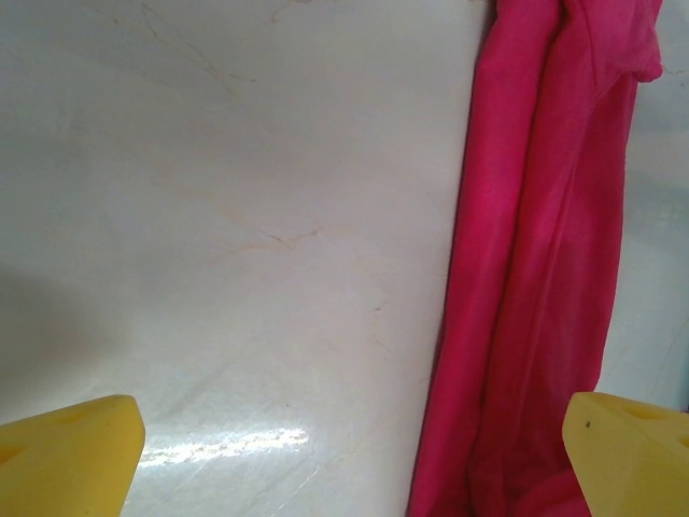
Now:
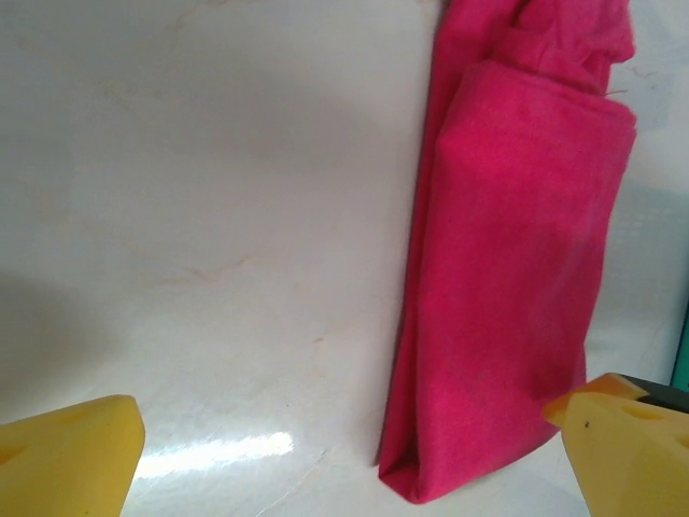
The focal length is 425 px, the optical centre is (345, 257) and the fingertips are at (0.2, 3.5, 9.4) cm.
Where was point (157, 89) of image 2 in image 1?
[256, 75]
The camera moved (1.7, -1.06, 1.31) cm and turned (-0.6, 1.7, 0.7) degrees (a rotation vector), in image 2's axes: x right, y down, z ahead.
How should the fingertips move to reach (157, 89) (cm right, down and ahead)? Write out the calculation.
Same point in image 1: (256, 75)
Lens distortion: small
Corrected for the turn = (256, 75) rotated by (0.6, -1.7, -0.7) degrees = (240, 70)
Parallax in x = 240 - 157 = 83 px
Pixels from centre = 240 - 345 = -105 px
Depth = (focal length * move right - pixels from centre * move ahead) / parallax = (425 * 1.7 - (-105) * 1.31) / 83 = (722.5 - (-137.55)) / 83 = 860.05 / 83 = 10.4 cm
Right of the camera = (x - centre x) * depth / focal length = (157 - 345) * 10.4 / 425 = -4.6 cm
Down from the camera = (y - centre y) * depth / focal length = (89 - 257) * 10.4 / 425 = -4.1 cm
Offset = (right, down, depth) - fingertips = (-4.6, -4.1, 10.4) - (0.2, 3.5, 9.4) = (-4.8, -7.6, 1.0) cm
If I closed now, would that point be between the fingertips? no
